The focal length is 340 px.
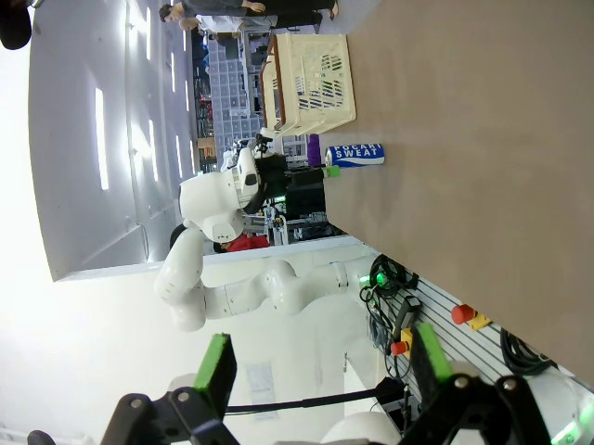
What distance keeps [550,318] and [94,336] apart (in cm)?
240.9

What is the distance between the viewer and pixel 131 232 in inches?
138.89

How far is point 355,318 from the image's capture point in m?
2.29

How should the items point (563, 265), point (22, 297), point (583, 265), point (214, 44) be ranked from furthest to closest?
point (214, 44)
point (22, 297)
point (563, 265)
point (583, 265)

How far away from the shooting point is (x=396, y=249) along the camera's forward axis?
0.76 meters

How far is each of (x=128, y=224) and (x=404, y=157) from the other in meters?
3.53

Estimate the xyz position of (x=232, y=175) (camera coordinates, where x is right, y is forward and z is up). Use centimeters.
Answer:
(-13.4, 67.6, 11.0)

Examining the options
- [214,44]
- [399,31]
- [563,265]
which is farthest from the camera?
[214,44]

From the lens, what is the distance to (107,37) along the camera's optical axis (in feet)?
9.76

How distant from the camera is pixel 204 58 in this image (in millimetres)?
6702

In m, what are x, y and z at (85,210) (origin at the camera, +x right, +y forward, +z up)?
(-1.866, 2.548, 0.161)

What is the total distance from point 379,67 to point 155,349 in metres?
2.08

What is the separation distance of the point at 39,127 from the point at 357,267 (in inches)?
95.39

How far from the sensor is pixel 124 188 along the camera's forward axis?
136.68 inches

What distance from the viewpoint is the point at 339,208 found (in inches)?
44.84

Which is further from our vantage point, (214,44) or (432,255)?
(214,44)

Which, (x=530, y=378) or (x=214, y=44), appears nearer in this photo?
(x=530, y=378)

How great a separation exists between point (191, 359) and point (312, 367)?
85.7 cm

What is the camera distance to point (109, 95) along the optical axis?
10.285 feet

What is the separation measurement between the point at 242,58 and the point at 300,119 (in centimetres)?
676.6

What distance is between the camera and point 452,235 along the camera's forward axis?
0.54 metres

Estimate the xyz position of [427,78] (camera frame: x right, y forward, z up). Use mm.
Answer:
(230, 523, 267)

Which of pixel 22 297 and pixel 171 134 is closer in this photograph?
pixel 22 297
